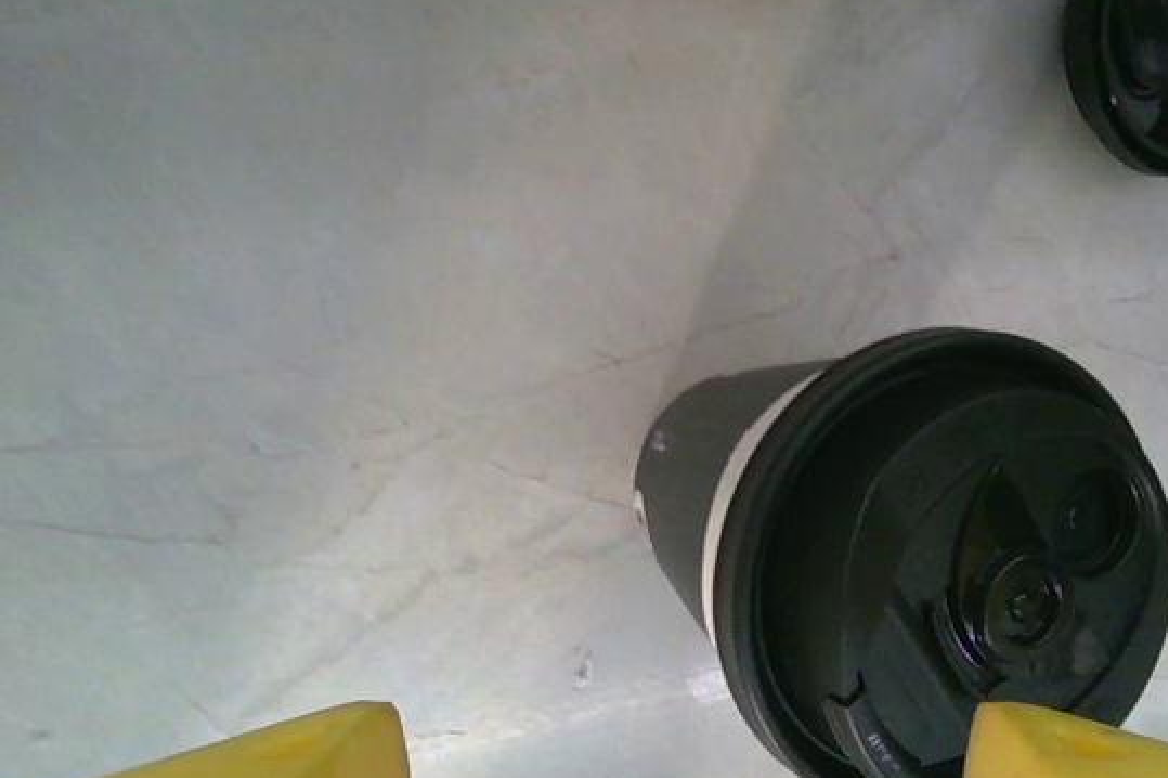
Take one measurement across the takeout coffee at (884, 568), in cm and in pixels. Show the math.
Real size ≈ 8.1 cm
Edges: (720, 659), (1132, 432)
Size in pixels = √((1132 − 720)² + (659 − 432)²) = 470 px
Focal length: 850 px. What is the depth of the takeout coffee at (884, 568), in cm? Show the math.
Depth = focal length × real size ÷ size in pixels = 850 × 8.1 ÷ 470 = 14.6 cm
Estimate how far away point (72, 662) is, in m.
0.209
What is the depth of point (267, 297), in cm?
21.5
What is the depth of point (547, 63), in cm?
23.0
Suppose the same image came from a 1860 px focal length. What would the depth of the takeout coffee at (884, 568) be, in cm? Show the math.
Depth = focal length × real size ÷ size in pixels = 1860 × 8.1 ÷ 470 = 32.1 cm
